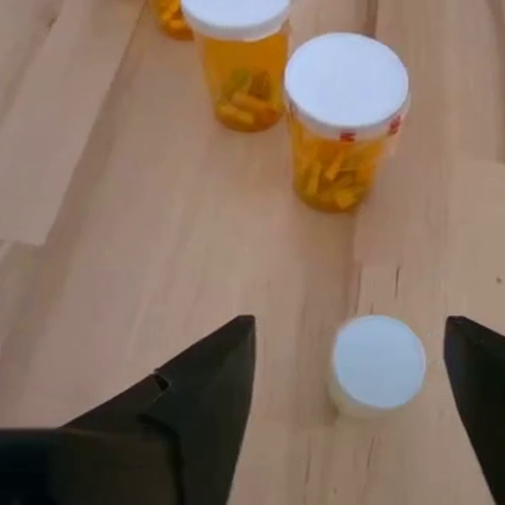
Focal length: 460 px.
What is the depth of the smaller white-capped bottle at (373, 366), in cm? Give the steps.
True size: about 2.7 cm
Opposite edges: (330, 366), (425, 366)
Apparent size = 425 - 330 = 95 px
Depth = focal length * true size / apparent size = 460 * 2.7 / 95 = 13.1 cm
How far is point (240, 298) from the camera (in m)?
0.198
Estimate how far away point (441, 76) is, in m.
0.254
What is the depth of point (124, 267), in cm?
20.1
